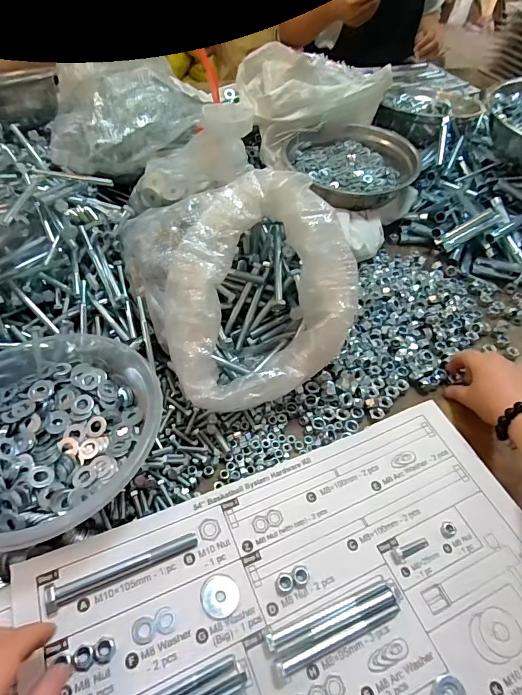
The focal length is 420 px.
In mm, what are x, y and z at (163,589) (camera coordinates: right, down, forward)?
(-73, 183, 317)

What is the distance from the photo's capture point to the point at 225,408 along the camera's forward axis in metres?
0.393

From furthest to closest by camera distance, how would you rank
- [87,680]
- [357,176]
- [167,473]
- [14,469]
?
[357,176], [167,473], [14,469], [87,680]

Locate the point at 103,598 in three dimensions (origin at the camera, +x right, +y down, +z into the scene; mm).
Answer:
(-115, 184, 307)

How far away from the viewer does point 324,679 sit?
0.289 m

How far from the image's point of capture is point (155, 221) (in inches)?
17.59

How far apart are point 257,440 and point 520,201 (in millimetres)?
587

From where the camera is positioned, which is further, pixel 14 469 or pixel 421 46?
pixel 421 46

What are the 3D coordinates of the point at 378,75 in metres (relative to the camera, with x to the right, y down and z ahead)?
(0.207, -0.479, 0.737)

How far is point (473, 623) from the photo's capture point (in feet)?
1.027

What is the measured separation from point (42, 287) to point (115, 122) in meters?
0.248

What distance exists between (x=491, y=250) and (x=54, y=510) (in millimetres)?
673

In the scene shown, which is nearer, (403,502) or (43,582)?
(43,582)

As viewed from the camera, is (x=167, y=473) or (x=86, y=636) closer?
(x=86, y=636)

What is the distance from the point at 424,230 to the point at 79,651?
0.668m

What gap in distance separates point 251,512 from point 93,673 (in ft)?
0.494

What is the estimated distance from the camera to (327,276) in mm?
411

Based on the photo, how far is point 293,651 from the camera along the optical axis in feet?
0.974

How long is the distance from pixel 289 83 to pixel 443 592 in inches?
28.23

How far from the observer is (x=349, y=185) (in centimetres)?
67.4

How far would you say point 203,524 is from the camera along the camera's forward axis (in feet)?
1.141

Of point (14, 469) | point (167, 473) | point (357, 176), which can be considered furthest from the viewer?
point (357, 176)

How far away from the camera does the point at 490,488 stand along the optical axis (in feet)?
1.215
